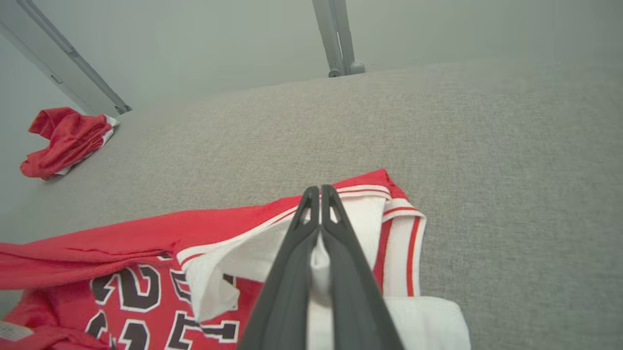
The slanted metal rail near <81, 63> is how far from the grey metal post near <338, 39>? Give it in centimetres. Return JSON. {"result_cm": 101.2}
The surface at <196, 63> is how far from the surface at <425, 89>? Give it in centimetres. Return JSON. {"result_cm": 70.4}
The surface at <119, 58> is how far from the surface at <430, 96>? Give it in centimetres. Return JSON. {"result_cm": 101.7}
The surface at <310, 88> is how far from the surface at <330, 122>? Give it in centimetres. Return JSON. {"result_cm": 9.0}
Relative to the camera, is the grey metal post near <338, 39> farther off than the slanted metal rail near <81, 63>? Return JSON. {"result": false}
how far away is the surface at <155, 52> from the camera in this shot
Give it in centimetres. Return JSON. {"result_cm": 74.0}
